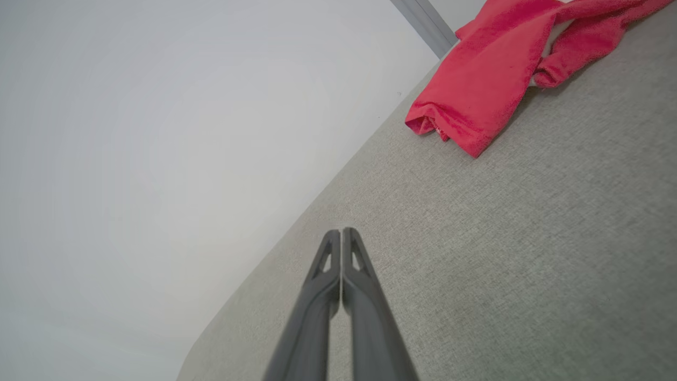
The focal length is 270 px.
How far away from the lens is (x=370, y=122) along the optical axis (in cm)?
60.4

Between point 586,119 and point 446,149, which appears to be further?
point 446,149

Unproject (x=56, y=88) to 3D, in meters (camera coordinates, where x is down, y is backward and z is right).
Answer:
(-0.198, -0.481, -0.546)

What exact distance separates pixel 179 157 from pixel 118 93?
6.48 inches

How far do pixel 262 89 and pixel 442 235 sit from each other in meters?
0.490

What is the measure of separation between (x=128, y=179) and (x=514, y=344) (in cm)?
75.2

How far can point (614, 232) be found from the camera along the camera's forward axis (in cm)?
12.5

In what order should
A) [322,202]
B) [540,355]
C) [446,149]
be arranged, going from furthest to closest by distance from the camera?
[322,202] > [446,149] > [540,355]

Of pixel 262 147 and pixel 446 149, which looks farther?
pixel 262 147

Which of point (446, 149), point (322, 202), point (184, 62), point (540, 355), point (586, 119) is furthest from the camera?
point (184, 62)

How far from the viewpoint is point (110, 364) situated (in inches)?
33.48

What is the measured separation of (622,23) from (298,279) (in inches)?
14.69

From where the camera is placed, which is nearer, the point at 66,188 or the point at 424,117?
the point at 424,117

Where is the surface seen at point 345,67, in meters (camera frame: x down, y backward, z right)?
(-0.255, -0.550, 0.014)

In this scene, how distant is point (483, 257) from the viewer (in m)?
0.170

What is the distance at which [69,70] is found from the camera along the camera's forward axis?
473 millimetres

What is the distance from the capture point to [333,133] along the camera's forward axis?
23.90 inches

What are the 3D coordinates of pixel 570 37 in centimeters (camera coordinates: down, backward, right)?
(-10.9, -18.3, 16.6)

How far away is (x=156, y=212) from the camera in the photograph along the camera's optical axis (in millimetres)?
645

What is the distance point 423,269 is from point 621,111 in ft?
0.512

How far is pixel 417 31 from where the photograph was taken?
53.3cm

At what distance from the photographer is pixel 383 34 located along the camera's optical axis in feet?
1.734
